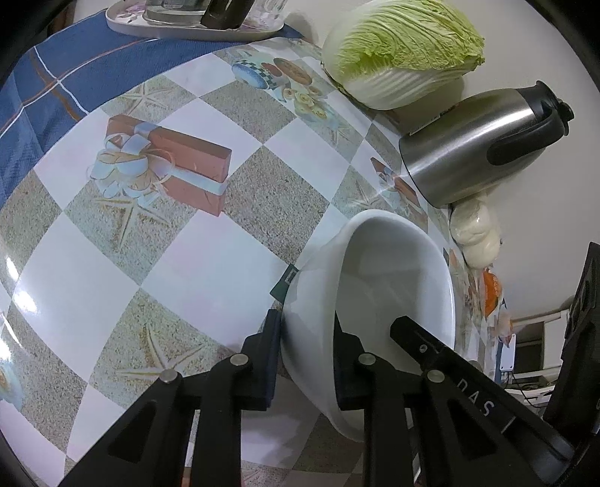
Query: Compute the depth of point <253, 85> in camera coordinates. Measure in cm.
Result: 16 centimeters, roughly.
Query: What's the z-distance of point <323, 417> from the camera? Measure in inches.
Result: Roughly 5 inches from the viewpoint.
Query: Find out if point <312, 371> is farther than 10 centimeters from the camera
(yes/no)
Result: no
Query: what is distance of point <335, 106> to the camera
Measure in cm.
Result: The camera is 22 centimeters from point <335, 106>.
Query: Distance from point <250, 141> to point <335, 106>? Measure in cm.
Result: Looks like 14 centimeters.
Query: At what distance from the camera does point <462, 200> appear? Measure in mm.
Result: It's about 315 millimeters away.
